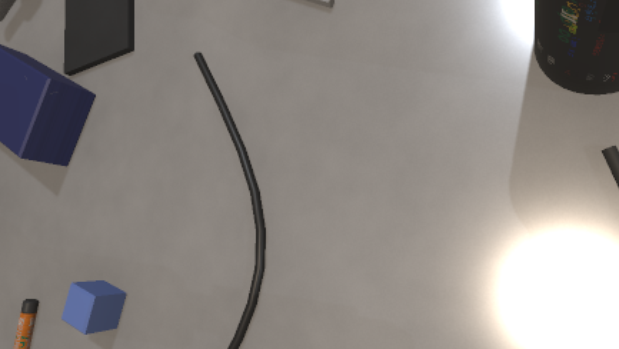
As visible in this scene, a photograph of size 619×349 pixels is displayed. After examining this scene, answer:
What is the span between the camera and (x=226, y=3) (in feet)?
0.870

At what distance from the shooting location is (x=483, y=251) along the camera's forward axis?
0.170 meters

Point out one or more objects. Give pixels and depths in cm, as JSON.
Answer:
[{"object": "tile", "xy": [100, 17], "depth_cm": 31.6}, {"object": "block", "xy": [93, 306], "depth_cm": 24.8}]

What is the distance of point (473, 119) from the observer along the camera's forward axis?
181mm

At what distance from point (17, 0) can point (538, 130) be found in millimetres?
429

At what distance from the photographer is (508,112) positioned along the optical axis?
0.573 feet

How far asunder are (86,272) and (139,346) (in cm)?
7.0

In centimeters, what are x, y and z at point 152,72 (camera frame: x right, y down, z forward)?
(-10.4, -6.7, 28.8)

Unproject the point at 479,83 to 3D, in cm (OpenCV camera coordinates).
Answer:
(7.6, -4.0, 18.3)

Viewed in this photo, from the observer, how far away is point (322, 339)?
19.8 centimetres

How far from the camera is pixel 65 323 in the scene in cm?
29.3

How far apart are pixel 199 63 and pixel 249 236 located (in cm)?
11.1

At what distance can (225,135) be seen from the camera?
0.249 metres

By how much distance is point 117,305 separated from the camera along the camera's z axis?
0.263 m
